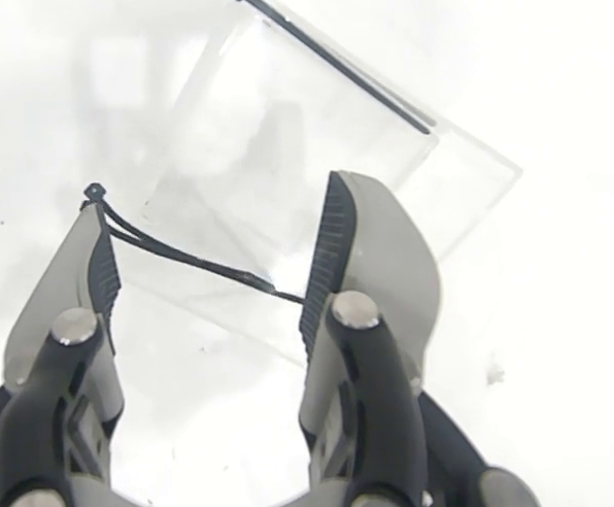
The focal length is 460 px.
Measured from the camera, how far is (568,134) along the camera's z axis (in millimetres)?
193

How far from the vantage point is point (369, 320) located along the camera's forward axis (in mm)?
89

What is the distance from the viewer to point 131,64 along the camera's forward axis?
0.469 ft

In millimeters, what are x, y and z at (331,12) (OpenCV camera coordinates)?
(7, -82, 151)

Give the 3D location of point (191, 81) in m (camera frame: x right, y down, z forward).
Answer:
(-0.041, -0.060, 0.151)

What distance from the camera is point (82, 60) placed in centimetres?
13.8

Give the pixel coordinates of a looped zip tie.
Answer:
(193, 263)

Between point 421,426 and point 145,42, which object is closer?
point 421,426

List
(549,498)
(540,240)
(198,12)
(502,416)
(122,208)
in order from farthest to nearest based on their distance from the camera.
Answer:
(549,498), (502,416), (540,240), (122,208), (198,12)

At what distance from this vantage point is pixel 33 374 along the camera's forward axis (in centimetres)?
7.4

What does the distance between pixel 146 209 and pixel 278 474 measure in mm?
162

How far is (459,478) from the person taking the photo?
0.082 m

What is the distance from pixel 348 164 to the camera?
0.179 metres

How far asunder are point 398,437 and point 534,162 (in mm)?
155

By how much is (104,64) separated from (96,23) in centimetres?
1.3

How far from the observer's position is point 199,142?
0.161 metres

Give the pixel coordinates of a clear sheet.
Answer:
[461,166]

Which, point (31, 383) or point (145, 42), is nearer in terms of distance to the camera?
point (31, 383)

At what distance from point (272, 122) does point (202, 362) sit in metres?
0.113
